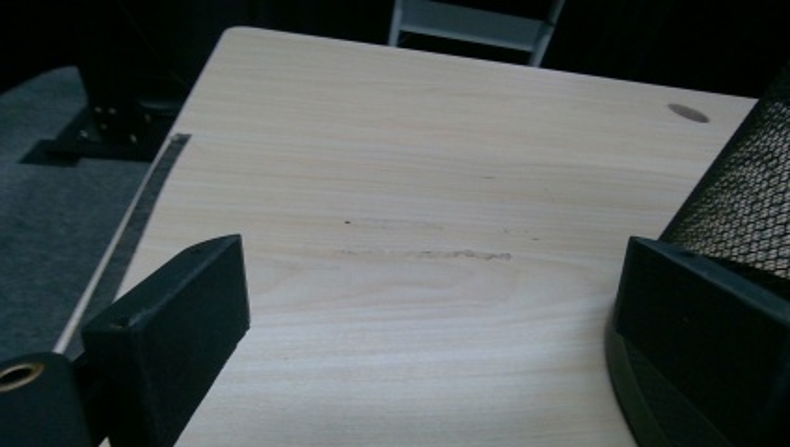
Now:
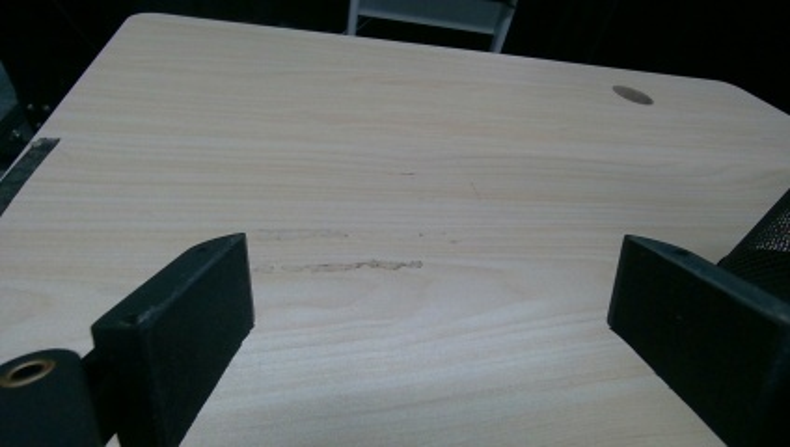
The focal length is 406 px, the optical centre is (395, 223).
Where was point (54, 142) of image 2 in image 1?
[187, 137]
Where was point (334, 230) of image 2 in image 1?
[430, 222]
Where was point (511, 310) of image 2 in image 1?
[593, 300]
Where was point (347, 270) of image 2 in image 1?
[446, 258]
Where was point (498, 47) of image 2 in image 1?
[536, 63]
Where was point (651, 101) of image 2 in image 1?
[707, 119]
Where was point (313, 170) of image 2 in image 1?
[405, 170]
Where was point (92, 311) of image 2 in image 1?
hidden
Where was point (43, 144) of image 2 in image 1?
[180, 138]
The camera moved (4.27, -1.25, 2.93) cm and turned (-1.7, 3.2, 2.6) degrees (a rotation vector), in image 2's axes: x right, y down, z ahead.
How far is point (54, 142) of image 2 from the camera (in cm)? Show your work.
In image 1: (187, 137)
Lens distortion: small
Corrected for the turn = (187, 137) rotated by (1.7, -3.2, -2.6) degrees = (152, 132)
Parallax in x = 152 - 54 = 98 px
Pixels from centre = 152 - 395 = -243 px
Depth = (focal length × move right - pixels from centre × move ahead) / parallax = (406 × 4.27 - (-243) × 2.93) / 98 = (1733.62 - (-711.99)) / 98 = 2445.61 / 98 = 25.0 cm
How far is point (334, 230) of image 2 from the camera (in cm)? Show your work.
In image 1: (430, 222)
Lens distortion: small
Corrected for the turn = (430, 222) rotated by (1.7, -3.2, -2.6) degrees = (407, 209)
Parallax in x = 407 - 334 = 73 px
Pixels from centre = 407 - 395 = 12 px
Depth = (focal length × move right - pixels from centre × move ahead) / parallax = (406 × 4.27 - 12 × 2.93) / 73 = (1733.62 - 35.16) / 73 = 1698.46 / 73 = 23.3 cm
